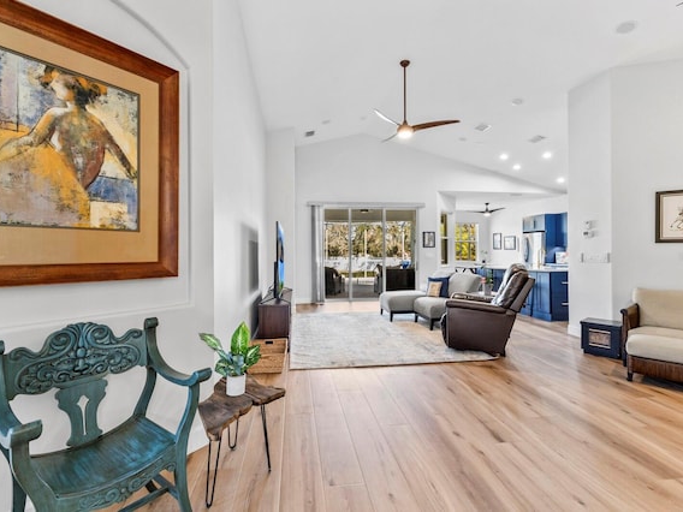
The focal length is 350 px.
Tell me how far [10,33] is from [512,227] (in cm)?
1229

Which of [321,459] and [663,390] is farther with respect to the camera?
[663,390]

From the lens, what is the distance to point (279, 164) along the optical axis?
7.19 metres

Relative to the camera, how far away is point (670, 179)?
3.99 m

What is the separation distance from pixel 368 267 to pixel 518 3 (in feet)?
20.0

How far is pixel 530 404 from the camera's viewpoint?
276 centimetres

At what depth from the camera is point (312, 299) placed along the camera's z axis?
8.35 metres

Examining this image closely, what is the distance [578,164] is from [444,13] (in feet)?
8.94

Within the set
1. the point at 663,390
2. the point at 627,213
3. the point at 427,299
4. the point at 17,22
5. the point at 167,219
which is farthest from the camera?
the point at 427,299

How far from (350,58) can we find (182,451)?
4.70m

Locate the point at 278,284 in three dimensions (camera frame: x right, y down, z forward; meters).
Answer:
(-0.78, 0.35, 4.28)

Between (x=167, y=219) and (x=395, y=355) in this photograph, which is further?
(x=395, y=355)

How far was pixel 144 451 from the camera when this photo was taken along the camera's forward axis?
1.36m

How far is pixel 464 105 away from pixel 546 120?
1.47 m

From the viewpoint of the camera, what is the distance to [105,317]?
5.44 feet

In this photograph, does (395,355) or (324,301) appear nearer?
(395,355)

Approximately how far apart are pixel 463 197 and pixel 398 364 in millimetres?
7200

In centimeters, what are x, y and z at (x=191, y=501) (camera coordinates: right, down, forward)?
(-73, 120, 168)

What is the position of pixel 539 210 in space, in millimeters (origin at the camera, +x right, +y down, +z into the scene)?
(5871, -1337, 10316)

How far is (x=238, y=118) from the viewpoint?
135 inches

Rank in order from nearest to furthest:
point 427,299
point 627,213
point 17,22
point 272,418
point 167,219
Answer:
point 17,22 → point 167,219 → point 272,418 → point 627,213 → point 427,299

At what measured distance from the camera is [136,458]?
1.32 m

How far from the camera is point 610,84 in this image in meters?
4.25
